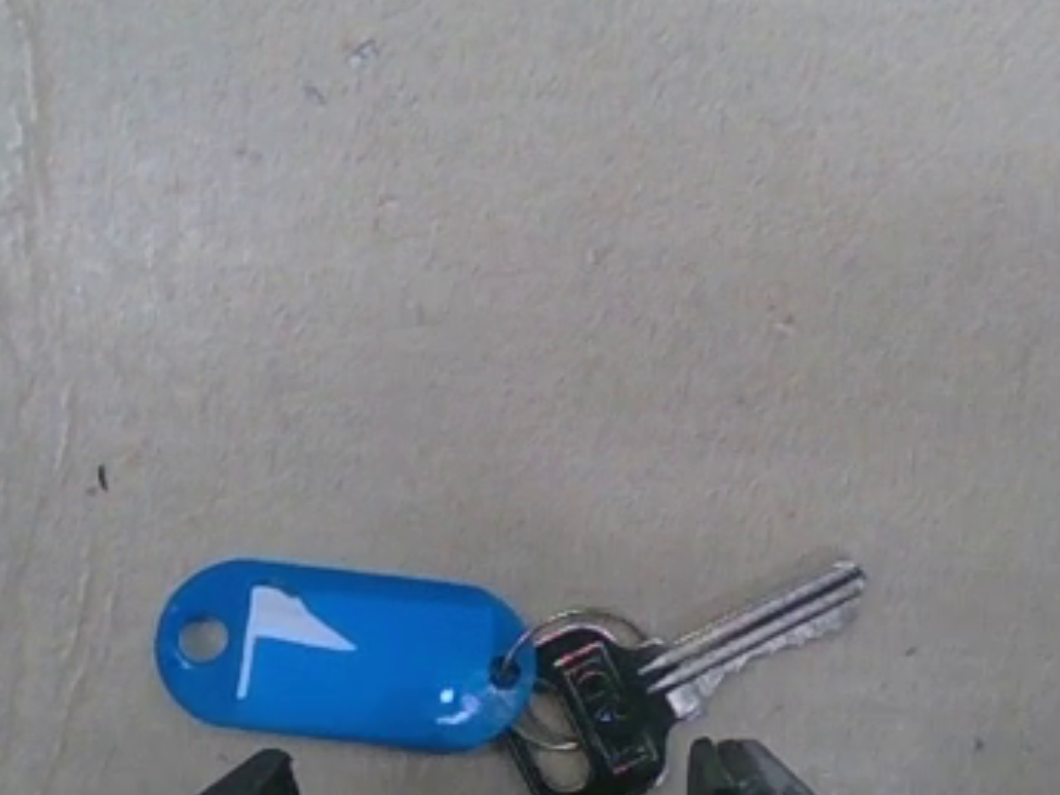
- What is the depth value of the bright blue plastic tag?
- 17.0 cm
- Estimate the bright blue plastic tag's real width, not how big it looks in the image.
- 2.1 cm
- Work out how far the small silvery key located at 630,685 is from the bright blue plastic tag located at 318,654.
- 4.1 cm
